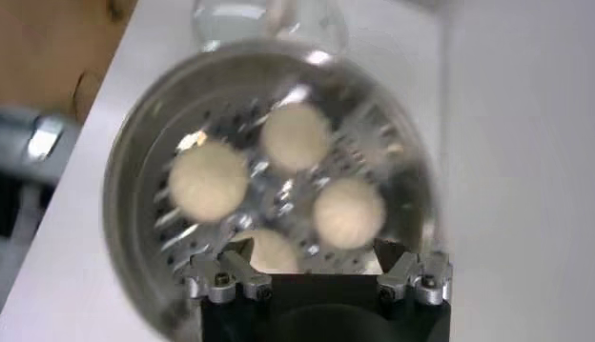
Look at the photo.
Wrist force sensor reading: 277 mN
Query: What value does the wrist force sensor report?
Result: 277 mN
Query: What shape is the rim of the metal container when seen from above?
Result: The rim of the metal container is round.
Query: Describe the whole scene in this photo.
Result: A shiny metal container with holes in its base sits on a white surface, holding several pale, rounded items that look like buns. A robot gripper reaches in from the bottom edge, and a clear, glass-like object stands behind the container. A brown surface and some dark and grey items are visible at the left.
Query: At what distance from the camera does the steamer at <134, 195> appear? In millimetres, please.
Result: roughly 288 mm
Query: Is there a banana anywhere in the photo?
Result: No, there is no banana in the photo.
